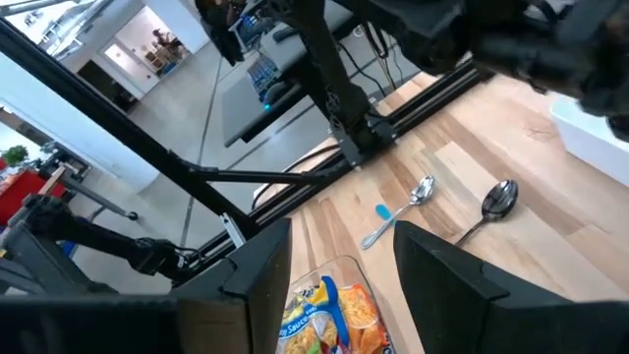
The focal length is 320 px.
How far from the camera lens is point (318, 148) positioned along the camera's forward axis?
883mm

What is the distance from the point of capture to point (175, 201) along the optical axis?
11.067ft

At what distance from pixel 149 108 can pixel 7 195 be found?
327.7 centimetres

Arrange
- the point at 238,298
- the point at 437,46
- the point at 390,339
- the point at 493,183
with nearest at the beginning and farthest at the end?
1. the point at 238,298
2. the point at 437,46
3. the point at 390,339
4. the point at 493,183

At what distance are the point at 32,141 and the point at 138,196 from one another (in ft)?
5.10

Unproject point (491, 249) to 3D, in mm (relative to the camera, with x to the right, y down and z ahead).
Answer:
(254, 100, 456)

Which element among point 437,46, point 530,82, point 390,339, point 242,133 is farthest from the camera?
point 242,133

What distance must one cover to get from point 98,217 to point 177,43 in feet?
10.79

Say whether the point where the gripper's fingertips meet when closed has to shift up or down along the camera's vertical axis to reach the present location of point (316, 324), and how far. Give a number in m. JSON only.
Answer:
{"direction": "down", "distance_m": 0.167}

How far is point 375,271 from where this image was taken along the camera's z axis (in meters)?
0.54

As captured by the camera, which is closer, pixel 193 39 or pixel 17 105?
pixel 17 105

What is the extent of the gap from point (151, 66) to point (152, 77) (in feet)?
0.61

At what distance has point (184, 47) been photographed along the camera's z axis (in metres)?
5.66

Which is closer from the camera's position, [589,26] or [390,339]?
[589,26]

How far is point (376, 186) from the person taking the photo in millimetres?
671

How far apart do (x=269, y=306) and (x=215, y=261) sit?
81.7cm

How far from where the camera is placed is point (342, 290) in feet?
1.56

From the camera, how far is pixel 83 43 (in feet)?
16.89

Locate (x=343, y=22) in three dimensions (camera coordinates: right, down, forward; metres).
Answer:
(0.093, -0.519, 1.046)

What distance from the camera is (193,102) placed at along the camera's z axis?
16.449 ft

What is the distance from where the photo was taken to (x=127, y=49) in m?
5.42

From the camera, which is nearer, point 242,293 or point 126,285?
point 242,293

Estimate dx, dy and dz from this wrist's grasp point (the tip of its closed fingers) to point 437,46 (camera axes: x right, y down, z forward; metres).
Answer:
(0.120, -0.160, 0.229)

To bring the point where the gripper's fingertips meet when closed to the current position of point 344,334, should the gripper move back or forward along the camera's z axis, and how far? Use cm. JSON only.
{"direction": "forward", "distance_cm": 29.5}

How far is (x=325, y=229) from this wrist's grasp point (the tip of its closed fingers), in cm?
57.5

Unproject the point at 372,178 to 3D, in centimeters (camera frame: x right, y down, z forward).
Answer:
(12.5, -0.3, 69.5)

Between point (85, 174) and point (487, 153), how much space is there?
5.93 meters
